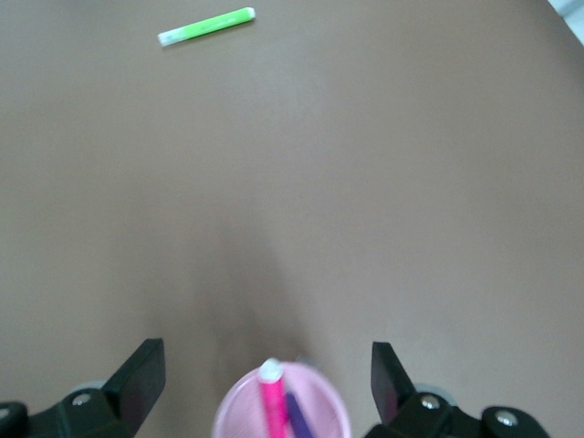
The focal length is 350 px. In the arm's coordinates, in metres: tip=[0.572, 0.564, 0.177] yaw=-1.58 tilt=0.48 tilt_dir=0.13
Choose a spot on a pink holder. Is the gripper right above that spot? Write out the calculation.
Pink holder: pixel (327, 412)
Going straight down, the gripper lands at: (295, 349)
Offset right in the picture: about 0.026 m
Offset up in the picture: about -0.044 m
Picture right, in the arm's axes = (cos(yaw), sin(yaw)) = (cos(-1.58), sin(-1.58)) = (-0.009, -1.000)
Picture up, in the arm's axes = (-sin(yaw), cos(yaw)) = (1.000, -0.009)
Move = offset right * picture right + offset up * picture up = 0.026 * (-0.009, -1.000) + (-0.044) * (1.000, -0.009) = (-0.044, -0.026) m
Goal = tip + move = (0.572, 0.564) + (-0.044, -0.026) = (0.528, 0.538) m
Length of the move = sqrt((-0.044)^2 + (-0.026)^2) = 0.051 m
Lined up (within 0.02 m)? 0.051 >= 0.02, so no
